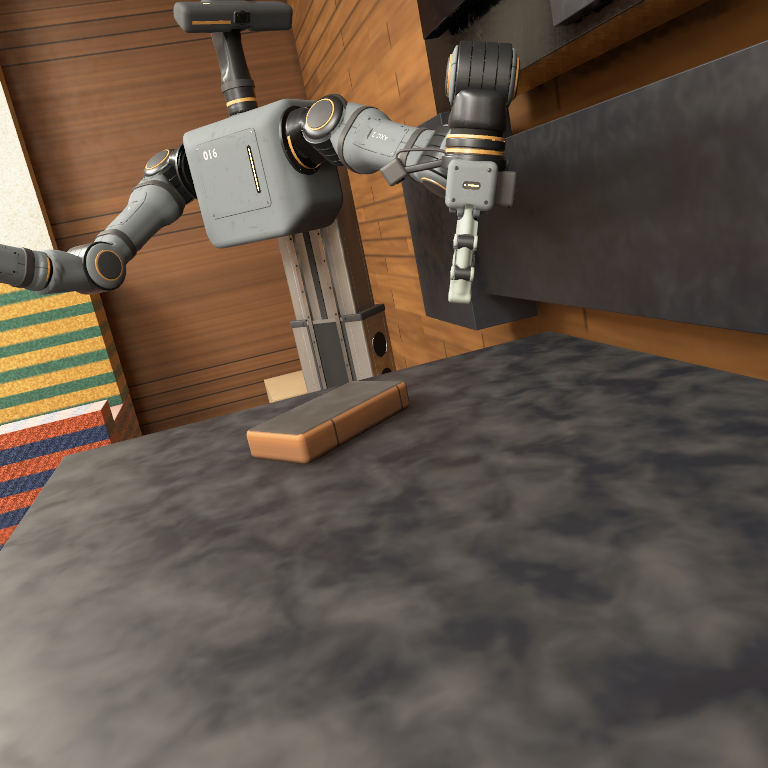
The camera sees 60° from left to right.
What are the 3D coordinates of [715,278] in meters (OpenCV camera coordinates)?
(0.355, -0.113, 0.712)

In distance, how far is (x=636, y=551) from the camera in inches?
14.13

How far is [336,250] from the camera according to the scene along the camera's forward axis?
145.2cm

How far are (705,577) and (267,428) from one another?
1.325 ft

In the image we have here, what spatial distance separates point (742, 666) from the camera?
0.871 feet

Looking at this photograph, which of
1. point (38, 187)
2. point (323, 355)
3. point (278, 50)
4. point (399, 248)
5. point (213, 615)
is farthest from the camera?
point (278, 50)

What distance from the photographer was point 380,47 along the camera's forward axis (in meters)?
2.079

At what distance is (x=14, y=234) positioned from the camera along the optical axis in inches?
116.21

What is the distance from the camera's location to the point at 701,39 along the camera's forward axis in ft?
2.839

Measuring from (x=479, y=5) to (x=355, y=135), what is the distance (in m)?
0.274

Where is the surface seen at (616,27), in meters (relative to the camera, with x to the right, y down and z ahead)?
(0.281, -0.431, 0.804)

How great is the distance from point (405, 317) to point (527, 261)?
1.480 m

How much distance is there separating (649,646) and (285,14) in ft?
4.275

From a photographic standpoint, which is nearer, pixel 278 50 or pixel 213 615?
pixel 213 615

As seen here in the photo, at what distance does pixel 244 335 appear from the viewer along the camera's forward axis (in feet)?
11.390

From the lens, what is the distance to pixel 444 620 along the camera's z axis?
13.13 inches

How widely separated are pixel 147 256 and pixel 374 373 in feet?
7.195

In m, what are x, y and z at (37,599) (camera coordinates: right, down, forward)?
(-0.232, 0.144, 0.444)

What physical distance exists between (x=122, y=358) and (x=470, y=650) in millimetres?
3328

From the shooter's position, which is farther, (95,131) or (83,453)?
(95,131)

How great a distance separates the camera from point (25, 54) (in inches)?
117.60

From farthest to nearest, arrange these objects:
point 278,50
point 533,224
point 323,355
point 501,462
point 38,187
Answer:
point 278,50 > point 38,187 > point 323,355 > point 533,224 > point 501,462

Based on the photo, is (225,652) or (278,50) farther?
(278,50)
